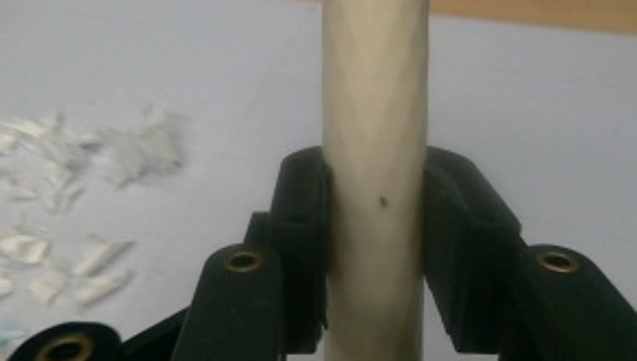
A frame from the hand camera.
Q: how far is it the surface at (222, 170) to the surface at (414, 225)
A: That's roughly 6.8 inches.
Q: how far is it the surface at (594, 305) to the surface at (605, 96)
A: That's roughly 9.3 inches.
Q: how far is it the surface at (290, 183) to the surface at (129, 214)
A: That's roughly 6.9 inches.
Q: How far back from the lens is the surface at (414, 225)?
A: Around 3.6 inches.
